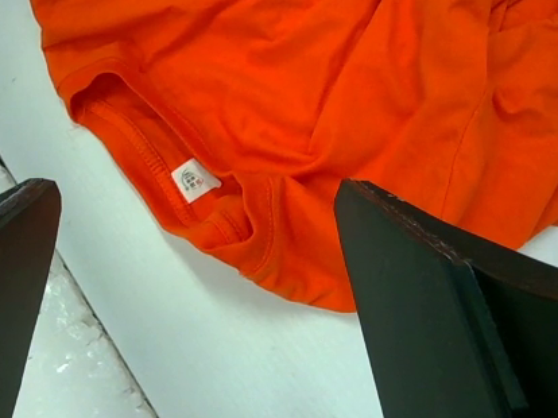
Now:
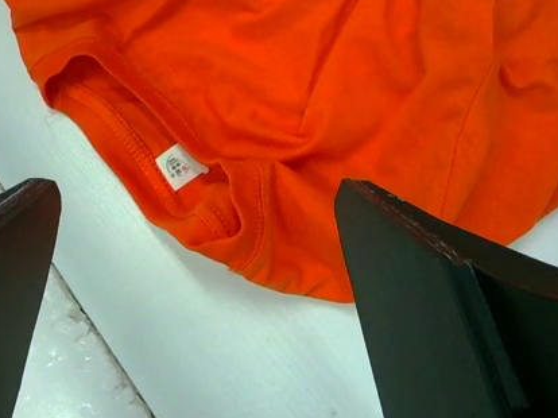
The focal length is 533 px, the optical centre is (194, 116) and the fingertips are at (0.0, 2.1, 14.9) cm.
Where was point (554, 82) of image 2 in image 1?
[543, 109]
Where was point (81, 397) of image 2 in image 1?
[90, 401]
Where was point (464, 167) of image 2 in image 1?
[460, 185]
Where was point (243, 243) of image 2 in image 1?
[254, 248]
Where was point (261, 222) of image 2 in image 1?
[271, 231]
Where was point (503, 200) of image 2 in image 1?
[496, 217]
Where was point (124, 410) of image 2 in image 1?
[131, 415]
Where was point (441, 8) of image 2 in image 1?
[439, 40]
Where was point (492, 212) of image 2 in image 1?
[486, 228]
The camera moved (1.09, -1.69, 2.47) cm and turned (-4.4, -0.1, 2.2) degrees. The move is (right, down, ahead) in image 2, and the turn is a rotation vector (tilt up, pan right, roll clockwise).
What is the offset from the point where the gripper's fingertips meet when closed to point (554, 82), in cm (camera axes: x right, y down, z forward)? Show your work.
In image 1: (543, 109)
Lens distortion: small
Corrected for the turn = (543, 109) rotated by (4.4, 0.1, -2.2) degrees = (545, 54)
Parallax in y = 54 - 82 = -28 px
Pixels from centre = 54 - 116 = -62 px
Depth = (focal length * move down - pixels from centre * move ahead) / parallax = (533 * (-1.69) - (-62) * 2.47) / (-28) = (-900.77 - (-153.14)) / (-28) = -747.63 / (-28) = 26.7 cm
Right of the camera ~ 18.3 cm
Down from the camera ~ -1.7 cm
Offset = (right, down, depth) - fingertips = (18.3, -1.7, 26.7) - (0.0, 2.1, 14.9) = (18.3, -3.8, 11.8) cm
Would the fingertips close on that exact spot? no
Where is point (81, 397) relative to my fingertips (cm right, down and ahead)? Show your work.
In image 1: (90, 401)
Lens distortion: small
Corrected for the turn = (90, 401) rotated by (4.4, 0.1, -2.2) degrees = (105, 354)
Parallax in y = 354 - 397 = -43 px
Pixels from centre = 354 - 116 = 238 px
Depth = (focal length * move down - pixels from centre * move ahead) / parallax = (533 * (-1.69) - 238 * 2.47) / (-43) = (-900.77 - 587.86) / (-43) = -1488.63 / (-43) = 34.6 cm
Right of the camera ~ -7.5 cm
Down from the camera ~ 18.4 cm
Offset = (right, down, depth) - fingertips = (-7.5, 18.4, 34.6) - (0.0, 2.1, 14.9) = (-7.5, 16.3, 19.7) cm
Would the fingertips close on that exact spot? no
